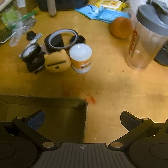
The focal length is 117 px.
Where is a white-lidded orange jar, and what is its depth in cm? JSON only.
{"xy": [81, 60], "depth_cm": 26.8}
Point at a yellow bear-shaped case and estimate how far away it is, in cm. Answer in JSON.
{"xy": [57, 62], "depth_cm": 28.7}
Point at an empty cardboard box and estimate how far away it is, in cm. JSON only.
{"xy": [38, 98], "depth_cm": 22.3}
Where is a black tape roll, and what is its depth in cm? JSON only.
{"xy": [31, 52], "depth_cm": 32.2}
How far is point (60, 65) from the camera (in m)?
0.290
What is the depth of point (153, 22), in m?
0.161
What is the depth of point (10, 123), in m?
0.078
